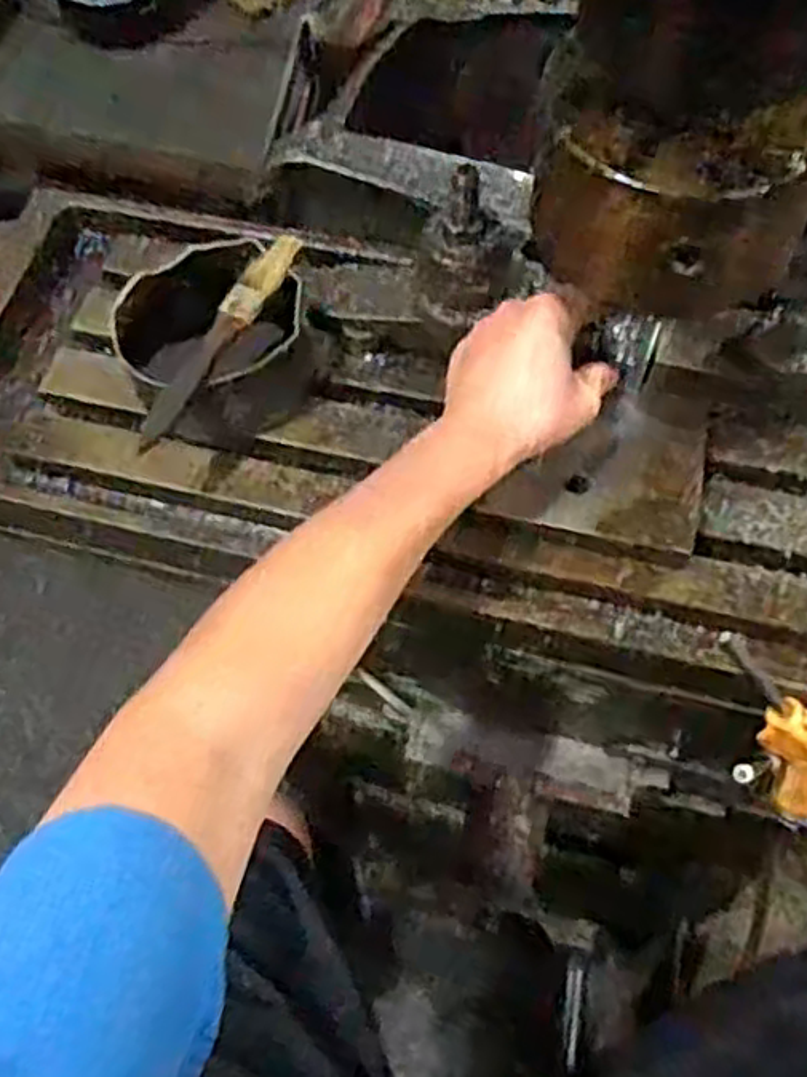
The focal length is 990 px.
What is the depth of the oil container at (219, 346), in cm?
57.5
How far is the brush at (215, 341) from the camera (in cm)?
54.9
